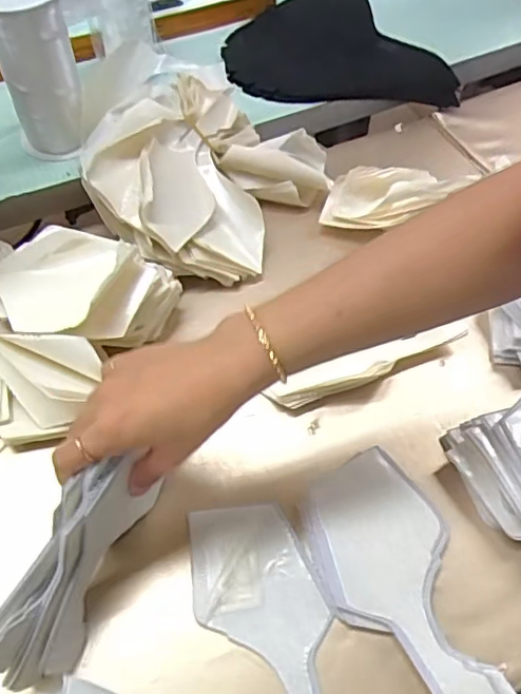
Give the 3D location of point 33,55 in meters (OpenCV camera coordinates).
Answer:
(-0.203, -0.261, 0.545)

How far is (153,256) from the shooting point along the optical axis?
55.5cm

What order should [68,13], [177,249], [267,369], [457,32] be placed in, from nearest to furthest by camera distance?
[267,369], [177,249], [68,13], [457,32]

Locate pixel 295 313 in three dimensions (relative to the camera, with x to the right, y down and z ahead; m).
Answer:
(0.021, -0.020, 0.363)

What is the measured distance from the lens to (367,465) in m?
0.48

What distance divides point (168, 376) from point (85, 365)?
0.14m

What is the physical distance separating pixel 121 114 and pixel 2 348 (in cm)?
26.6

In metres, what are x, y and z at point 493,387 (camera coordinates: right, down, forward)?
(0.202, 0.035, 0.533)

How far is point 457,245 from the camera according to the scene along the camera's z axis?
0.34 meters

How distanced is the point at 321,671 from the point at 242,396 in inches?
7.82

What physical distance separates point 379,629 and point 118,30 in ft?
2.07

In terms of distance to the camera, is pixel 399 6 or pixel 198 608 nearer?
pixel 198 608

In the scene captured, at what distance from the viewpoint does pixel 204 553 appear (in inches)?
17.52

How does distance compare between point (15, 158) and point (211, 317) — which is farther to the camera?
point (15, 158)

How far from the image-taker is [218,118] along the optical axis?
2.009 ft

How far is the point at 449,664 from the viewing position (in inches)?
15.78

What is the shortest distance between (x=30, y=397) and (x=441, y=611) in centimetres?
34.3

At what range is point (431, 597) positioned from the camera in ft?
1.41

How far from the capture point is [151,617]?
417mm

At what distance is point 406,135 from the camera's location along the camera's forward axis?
28.08 inches

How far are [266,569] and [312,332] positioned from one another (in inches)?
7.50

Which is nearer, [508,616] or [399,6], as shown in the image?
[508,616]

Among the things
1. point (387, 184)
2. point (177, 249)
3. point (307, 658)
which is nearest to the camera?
point (307, 658)
